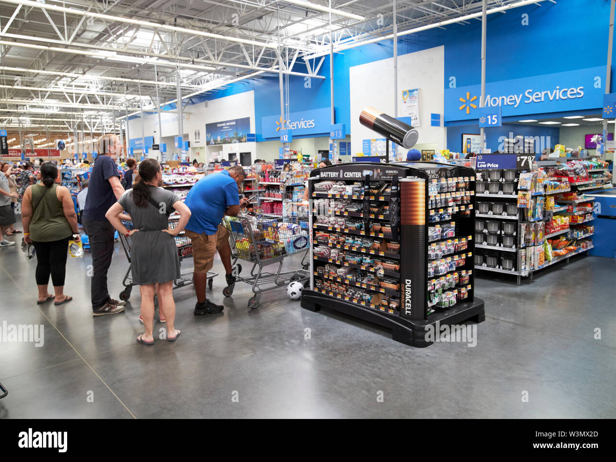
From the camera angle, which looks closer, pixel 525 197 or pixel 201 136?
pixel 525 197

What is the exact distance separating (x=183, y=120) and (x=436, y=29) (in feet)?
62.1

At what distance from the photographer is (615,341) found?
4.09 m

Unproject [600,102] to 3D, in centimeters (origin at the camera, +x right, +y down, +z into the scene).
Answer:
(707, -311, 1091)

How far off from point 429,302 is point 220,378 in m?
2.04

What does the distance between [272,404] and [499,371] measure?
5.94ft

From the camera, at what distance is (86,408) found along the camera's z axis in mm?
3149

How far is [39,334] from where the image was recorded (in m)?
4.61

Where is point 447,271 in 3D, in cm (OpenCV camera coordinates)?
(138, 40, 445)

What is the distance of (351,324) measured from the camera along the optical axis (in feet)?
15.4

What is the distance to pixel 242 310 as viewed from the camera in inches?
207

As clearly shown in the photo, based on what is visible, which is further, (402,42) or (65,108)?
(65,108)

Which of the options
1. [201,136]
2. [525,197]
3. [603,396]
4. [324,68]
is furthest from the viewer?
[201,136]

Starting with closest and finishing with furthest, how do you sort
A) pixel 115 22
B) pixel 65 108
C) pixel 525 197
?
pixel 525 197 < pixel 115 22 < pixel 65 108

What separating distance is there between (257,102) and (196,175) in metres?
12.7

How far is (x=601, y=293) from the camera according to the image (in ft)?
18.3

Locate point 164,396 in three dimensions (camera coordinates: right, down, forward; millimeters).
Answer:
(-1046, 1202, 3278)

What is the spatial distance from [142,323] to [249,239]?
1543 millimetres

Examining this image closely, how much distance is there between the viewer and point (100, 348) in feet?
13.9

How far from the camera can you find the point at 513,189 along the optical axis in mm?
6045

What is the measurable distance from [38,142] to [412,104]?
1801 inches

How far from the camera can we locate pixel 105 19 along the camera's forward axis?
44.3 ft

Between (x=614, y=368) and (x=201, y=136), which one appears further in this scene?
(x=201, y=136)
